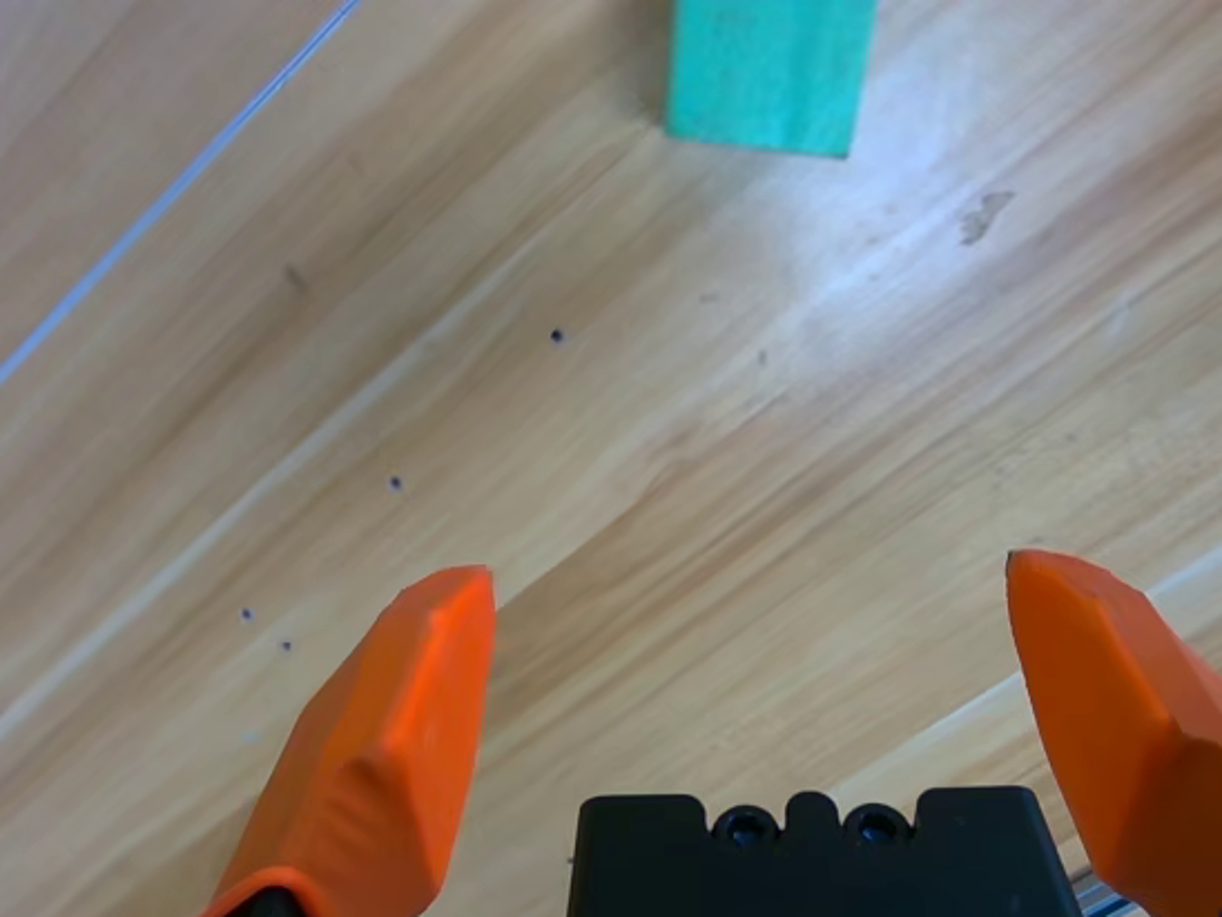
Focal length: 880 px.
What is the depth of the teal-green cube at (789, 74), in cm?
18.4
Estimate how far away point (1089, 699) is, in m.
0.113
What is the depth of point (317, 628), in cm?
28.5
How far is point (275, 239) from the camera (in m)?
0.229
